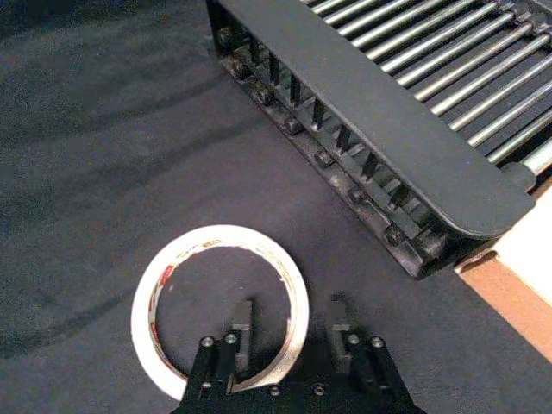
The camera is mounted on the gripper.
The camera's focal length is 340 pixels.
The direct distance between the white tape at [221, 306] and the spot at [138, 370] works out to 5.2 centimetres.
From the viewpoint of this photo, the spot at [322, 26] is 15.5 centimetres away.
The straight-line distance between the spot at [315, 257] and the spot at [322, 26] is 12.1 centimetres.
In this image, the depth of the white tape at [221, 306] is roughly 18.8 centimetres.
